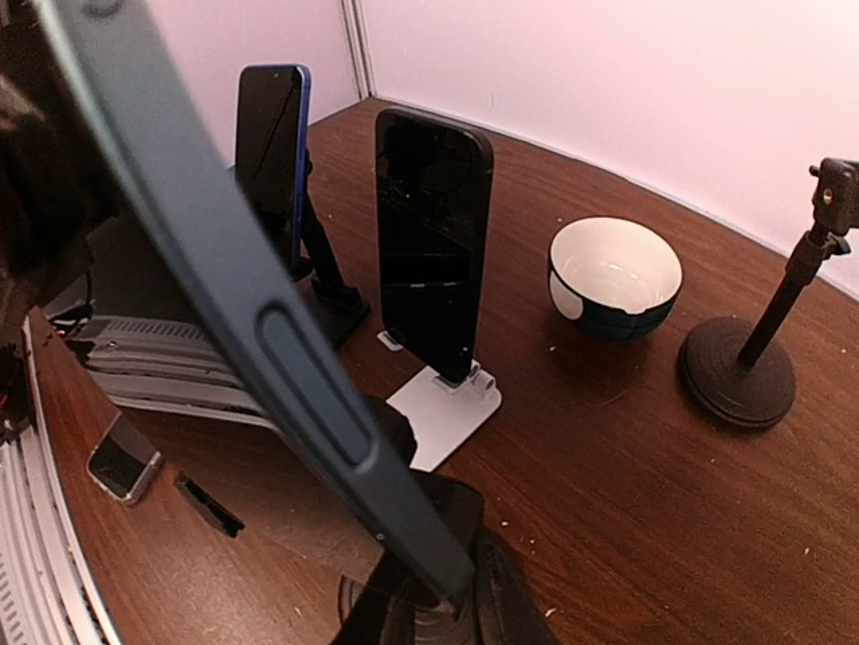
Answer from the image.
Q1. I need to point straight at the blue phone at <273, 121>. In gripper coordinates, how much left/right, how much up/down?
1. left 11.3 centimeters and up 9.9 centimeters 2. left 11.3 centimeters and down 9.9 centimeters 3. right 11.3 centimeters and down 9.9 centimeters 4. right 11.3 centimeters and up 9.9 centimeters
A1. 1

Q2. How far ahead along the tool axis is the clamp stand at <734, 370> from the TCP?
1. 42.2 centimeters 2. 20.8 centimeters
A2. 2

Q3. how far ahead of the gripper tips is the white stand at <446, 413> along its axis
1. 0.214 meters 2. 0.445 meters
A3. 1

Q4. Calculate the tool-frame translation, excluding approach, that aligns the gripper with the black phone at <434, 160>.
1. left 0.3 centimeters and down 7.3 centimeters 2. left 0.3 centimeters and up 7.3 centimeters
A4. 2

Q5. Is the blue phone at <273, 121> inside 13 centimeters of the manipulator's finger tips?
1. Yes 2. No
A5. 2

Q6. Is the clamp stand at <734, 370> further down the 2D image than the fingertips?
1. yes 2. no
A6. 2

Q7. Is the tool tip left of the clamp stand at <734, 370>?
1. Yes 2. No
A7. 1

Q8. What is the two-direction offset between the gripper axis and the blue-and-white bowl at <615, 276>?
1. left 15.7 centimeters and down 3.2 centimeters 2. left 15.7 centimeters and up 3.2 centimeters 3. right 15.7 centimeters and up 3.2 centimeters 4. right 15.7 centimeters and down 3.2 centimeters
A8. 4

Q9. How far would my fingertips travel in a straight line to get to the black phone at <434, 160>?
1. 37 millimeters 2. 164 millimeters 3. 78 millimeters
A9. 2

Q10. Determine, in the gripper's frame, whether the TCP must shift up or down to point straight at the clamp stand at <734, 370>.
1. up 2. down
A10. 2

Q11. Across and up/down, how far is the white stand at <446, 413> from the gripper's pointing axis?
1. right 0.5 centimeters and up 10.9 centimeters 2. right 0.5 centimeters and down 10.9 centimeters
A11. 2

